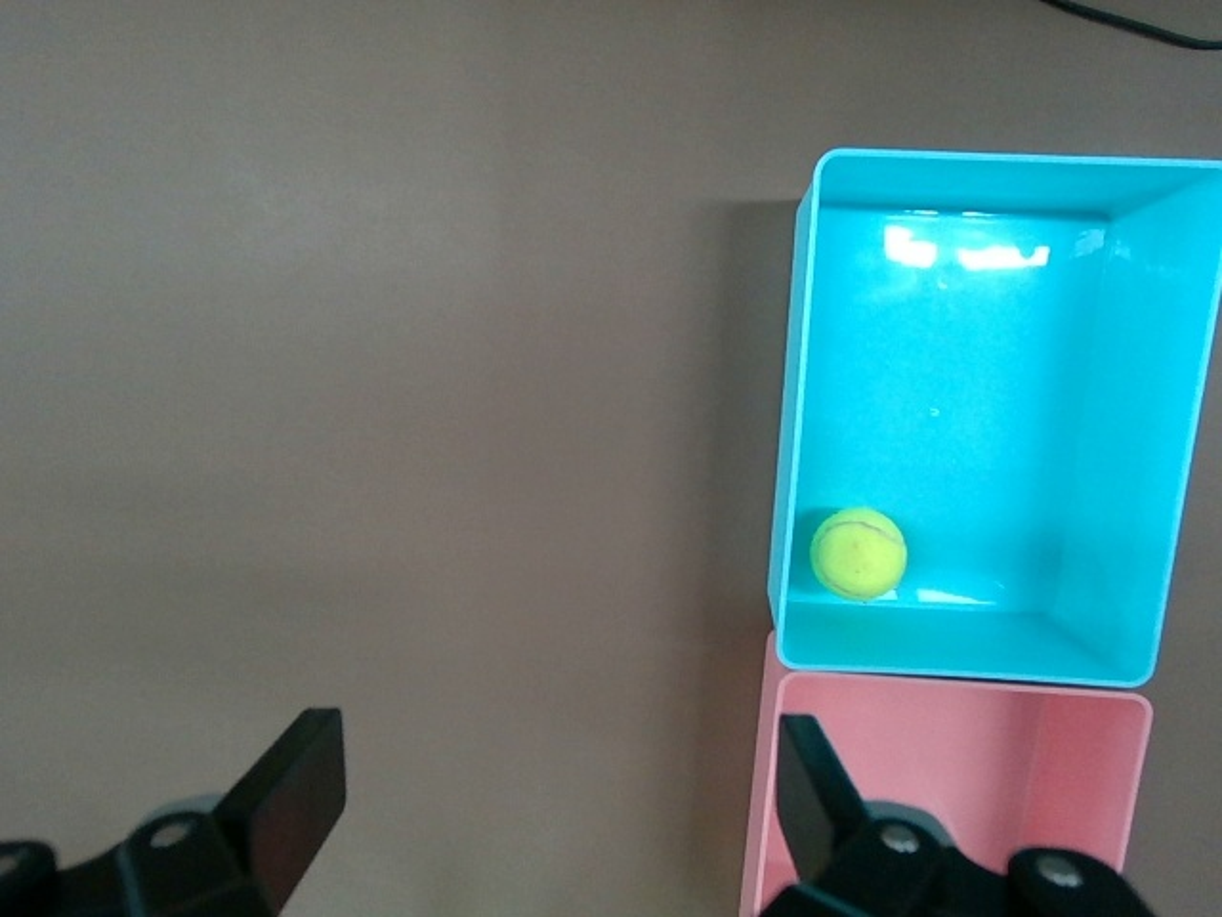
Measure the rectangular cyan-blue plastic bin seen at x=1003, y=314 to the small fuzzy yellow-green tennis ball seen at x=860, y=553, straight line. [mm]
205 mm
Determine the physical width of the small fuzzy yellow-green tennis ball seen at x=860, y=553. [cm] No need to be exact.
Maybe 6 cm.
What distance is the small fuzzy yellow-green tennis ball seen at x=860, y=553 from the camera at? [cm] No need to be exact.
The small fuzzy yellow-green tennis ball seen at x=860, y=553 sits about 50 cm away.
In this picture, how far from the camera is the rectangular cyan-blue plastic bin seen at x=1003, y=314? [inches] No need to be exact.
It's about 21 in away.
